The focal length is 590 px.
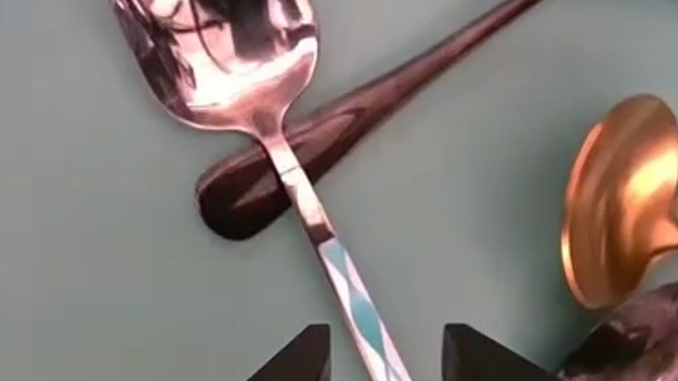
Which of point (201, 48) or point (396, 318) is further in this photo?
point (396, 318)

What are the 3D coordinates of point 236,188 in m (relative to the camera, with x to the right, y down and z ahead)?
(-0.025, 0.000, 0.141)

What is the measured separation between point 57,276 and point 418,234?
0.090 meters

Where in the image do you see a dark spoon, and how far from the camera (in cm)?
[378, 102], 15.0 cm

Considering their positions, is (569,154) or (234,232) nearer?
(234,232)

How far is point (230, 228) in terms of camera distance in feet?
0.466

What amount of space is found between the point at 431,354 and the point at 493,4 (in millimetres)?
95

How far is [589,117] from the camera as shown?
169 millimetres

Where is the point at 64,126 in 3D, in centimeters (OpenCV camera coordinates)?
(-6.2, -1.4, 13.3)

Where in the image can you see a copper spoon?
(622, 201)

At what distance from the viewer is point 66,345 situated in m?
0.136

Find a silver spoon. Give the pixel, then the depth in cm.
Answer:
(219,11), 13.0 cm

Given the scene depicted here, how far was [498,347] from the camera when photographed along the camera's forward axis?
0.305 feet

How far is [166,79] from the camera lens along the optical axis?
0.428 feet

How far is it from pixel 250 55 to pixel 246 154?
23mm

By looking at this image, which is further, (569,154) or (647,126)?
(569,154)

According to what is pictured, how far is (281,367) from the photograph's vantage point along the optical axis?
0.082 metres

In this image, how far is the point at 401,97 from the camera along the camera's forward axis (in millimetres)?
152

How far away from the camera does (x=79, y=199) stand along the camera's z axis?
13.5 centimetres

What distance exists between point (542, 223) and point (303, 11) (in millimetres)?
88
